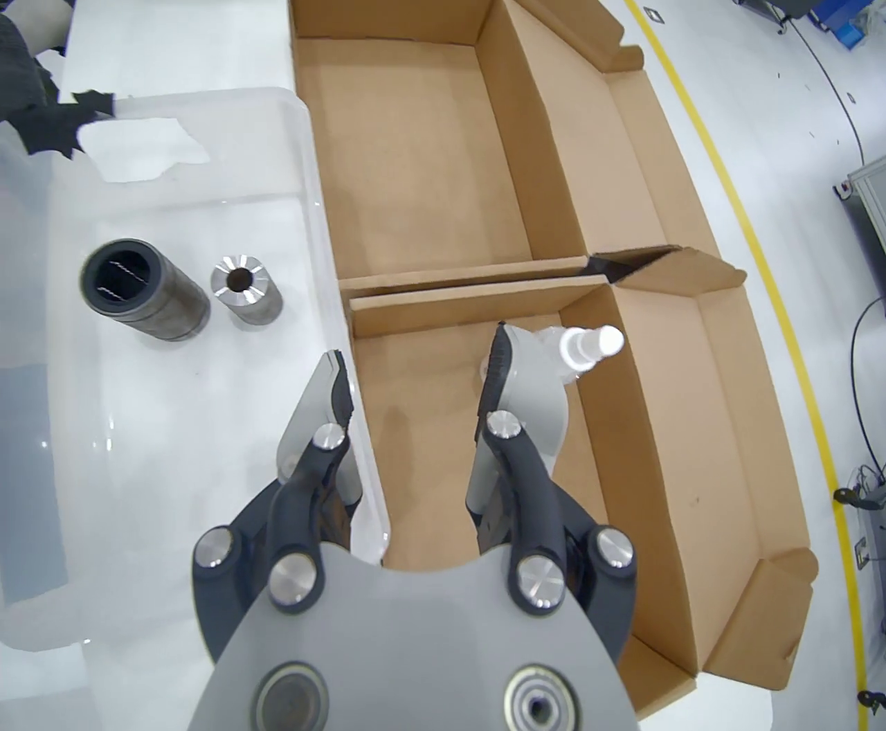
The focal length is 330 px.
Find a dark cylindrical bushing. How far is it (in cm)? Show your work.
Position in the image: (127, 280)
Opposite edges: (131, 326), (161, 254)
Size in the image = sqrt((161 - 131)^2 + (326 - 254)^2) = 78 px
True size ≈ 5.0 cm
Distance from the camera = focal length * true size / size in the image = 330 * 5.0 / 78 = 21.2 cm
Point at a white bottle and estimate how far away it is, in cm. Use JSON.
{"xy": [573, 349], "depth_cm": 18.9}
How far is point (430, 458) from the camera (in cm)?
27.7
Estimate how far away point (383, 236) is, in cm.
30.6
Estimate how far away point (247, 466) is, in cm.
25.3
